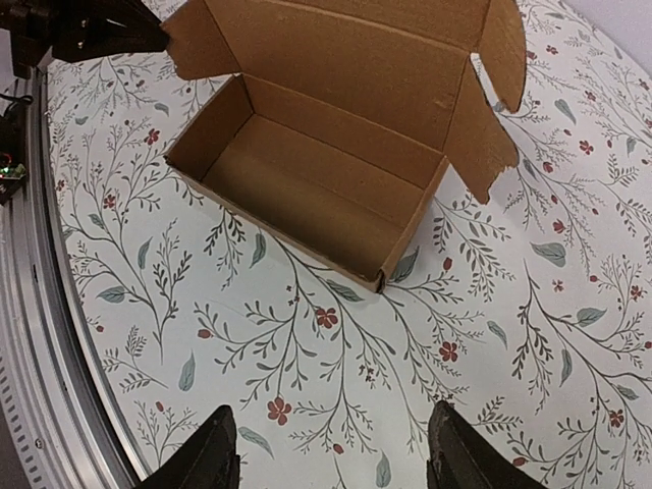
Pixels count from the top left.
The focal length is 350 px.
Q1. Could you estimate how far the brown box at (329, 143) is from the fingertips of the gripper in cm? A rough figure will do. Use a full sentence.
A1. Measured from the fingertips, the brown box is 23 centimeters away.

